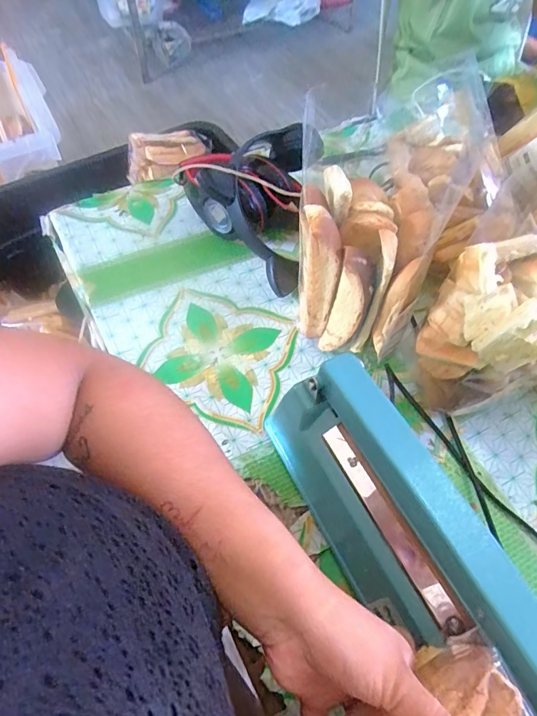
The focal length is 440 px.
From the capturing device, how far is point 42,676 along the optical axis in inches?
5.37

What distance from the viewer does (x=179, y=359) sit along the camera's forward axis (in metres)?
0.47

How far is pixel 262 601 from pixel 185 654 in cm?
5.0

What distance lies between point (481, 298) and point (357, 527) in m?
0.21

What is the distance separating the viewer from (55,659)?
0.14 metres

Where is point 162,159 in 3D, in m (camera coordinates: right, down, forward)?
(-0.235, -0.437, 0.979)

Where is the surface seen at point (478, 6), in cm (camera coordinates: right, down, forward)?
(39.2, -65.6, 82.7)

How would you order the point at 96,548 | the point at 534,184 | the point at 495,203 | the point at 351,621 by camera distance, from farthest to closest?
the point at 534,184
the point at 495,203
the point at 351,621
the point at 96,548

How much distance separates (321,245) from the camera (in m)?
0.38

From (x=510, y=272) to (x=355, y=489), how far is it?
0.22m

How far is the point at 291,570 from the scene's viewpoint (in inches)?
9.30

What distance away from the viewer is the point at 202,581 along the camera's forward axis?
23.9 cm

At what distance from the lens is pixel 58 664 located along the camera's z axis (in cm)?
14.5

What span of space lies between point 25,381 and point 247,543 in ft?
0.50

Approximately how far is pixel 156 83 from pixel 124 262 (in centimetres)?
190.3

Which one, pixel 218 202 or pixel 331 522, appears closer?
pixel 331 522

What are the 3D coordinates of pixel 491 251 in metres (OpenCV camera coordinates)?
(0.175, -0.084, 0.349)

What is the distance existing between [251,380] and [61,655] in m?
0.33

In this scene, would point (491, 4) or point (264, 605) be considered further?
point (491, 4)

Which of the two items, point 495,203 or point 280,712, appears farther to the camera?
point 495,203

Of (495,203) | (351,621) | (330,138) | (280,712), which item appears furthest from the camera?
(330,138)

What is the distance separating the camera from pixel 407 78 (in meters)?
0.95

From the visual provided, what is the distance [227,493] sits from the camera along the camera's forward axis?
10.18 inches
